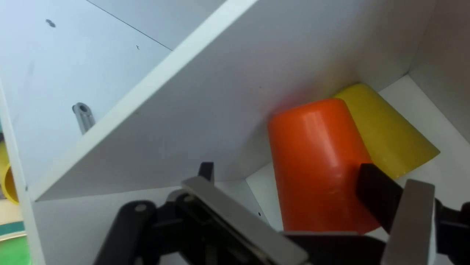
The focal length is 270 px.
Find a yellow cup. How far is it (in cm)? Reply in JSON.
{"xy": [389, 132], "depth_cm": 20.8}
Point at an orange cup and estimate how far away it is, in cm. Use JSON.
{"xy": [319, 162], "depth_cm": 17.0}
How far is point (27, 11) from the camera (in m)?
0.228
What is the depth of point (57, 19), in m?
0.256
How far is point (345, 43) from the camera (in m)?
0.163
